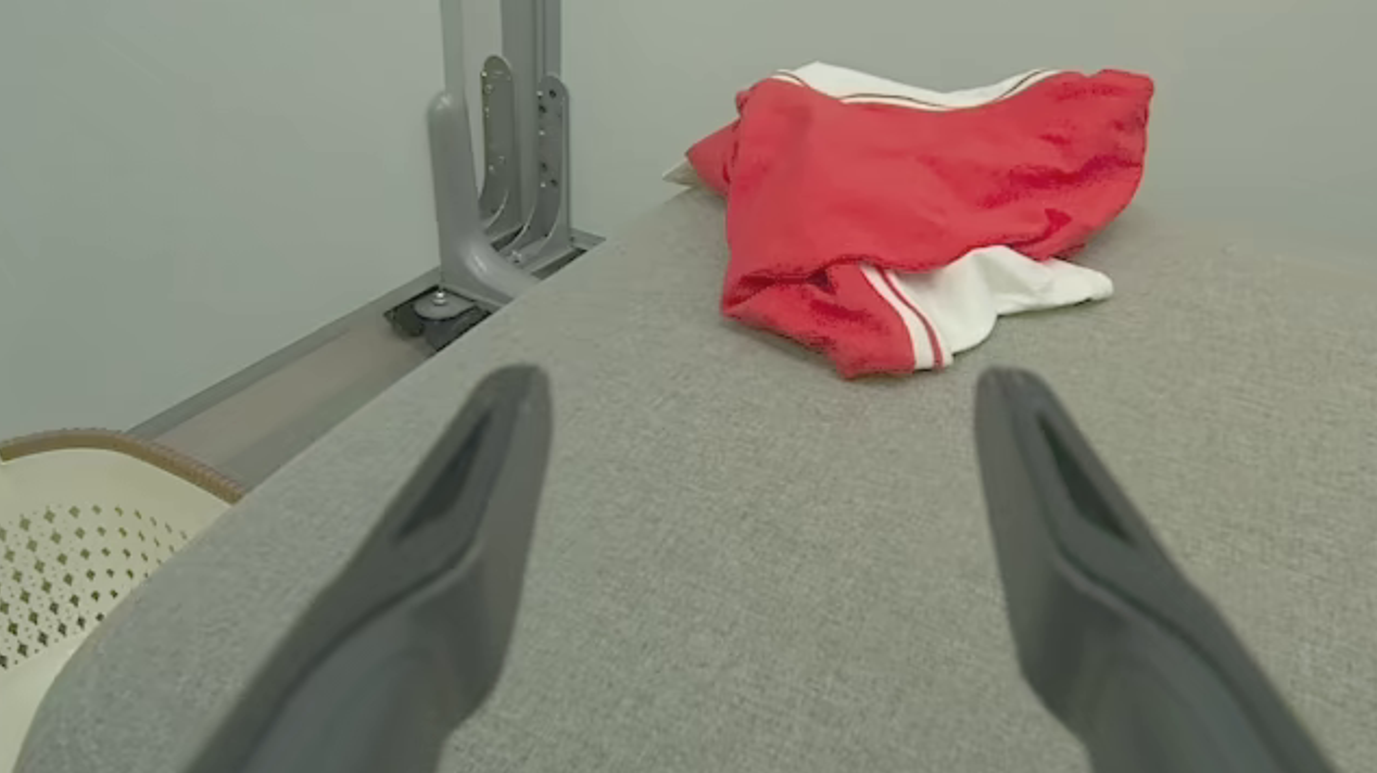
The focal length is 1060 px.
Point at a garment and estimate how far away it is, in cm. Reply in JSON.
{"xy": [911, 196], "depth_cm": 39.7}
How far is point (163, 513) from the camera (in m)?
0.599
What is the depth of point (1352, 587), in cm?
27.7
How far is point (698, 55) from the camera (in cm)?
87.0
